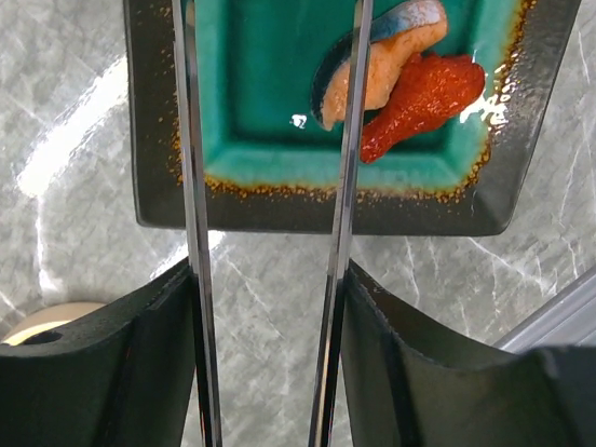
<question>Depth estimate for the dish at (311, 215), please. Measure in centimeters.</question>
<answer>approx. 22.8cm</answer>
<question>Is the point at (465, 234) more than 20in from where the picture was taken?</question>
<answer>no</answer>
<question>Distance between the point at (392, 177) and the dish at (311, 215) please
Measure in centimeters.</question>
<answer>approx. 4.9cm</answer>
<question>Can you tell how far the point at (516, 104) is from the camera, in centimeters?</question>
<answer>approx. 21.8cm</answer>
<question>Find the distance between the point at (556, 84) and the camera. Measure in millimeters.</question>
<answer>approx. 242mm</answer>
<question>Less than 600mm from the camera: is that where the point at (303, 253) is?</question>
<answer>yes</answer>
